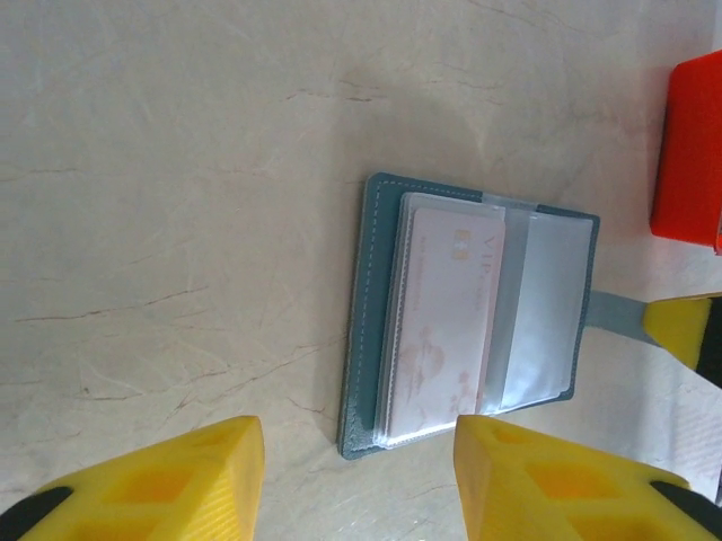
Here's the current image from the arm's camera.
Question: From the tips of the fingers, how far is it to the pale pinkish card located at [446, 326]?
Answer: 8.9 centimeters

Question: Should you shift left or right to be lined up with the small red tray located at [690, 151]?
Answer: Right

Question: remaining end effector advance to the small red tray located at [690, 151]?
Answer: 21.5 centimeters

Question: wrist cam: the small red tray located at [690, 151] above or below the jaws' center line, how far
Answer: Up by 1.9 centimeters

